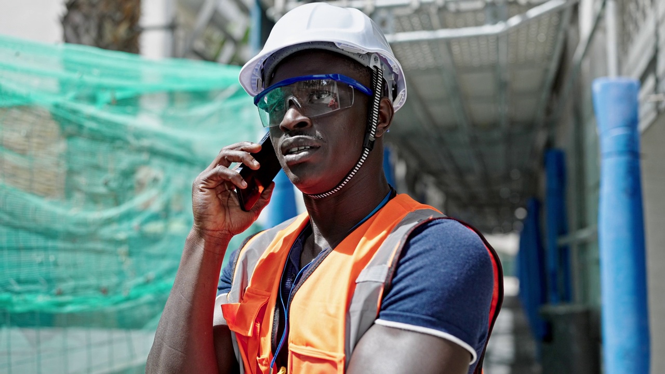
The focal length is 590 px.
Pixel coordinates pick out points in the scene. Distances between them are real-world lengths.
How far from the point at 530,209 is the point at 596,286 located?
6413 mm

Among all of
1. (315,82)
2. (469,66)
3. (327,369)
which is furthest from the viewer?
(469,66)

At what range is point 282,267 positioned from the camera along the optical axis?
1.72 metres

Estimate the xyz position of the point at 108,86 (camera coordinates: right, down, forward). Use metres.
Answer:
(-1.47, -0.66, 3.86)

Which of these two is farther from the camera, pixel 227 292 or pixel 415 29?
pixel 415 29

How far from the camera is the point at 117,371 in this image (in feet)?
11.7

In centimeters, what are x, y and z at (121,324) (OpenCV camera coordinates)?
(-133, 87, 369)

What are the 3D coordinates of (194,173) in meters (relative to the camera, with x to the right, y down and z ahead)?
(-1.03, -0.10, 4.38)

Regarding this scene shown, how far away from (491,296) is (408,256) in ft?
0.72

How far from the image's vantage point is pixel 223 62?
18.3 m

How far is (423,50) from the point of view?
616 centimetres

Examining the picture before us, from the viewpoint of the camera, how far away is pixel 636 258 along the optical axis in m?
3.64

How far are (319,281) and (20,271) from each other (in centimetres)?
219

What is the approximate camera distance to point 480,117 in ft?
30.7

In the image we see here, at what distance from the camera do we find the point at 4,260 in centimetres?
297

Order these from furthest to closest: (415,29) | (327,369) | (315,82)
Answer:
(415,29) > (315,82) > (327,369)

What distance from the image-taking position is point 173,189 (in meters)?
4.22

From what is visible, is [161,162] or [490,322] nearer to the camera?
[490,322]

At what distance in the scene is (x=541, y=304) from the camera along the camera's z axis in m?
9.30

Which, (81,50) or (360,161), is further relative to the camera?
(81,50)

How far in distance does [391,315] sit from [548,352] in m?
7.12

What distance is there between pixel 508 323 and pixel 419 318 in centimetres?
1639

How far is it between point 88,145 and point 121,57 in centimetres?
80
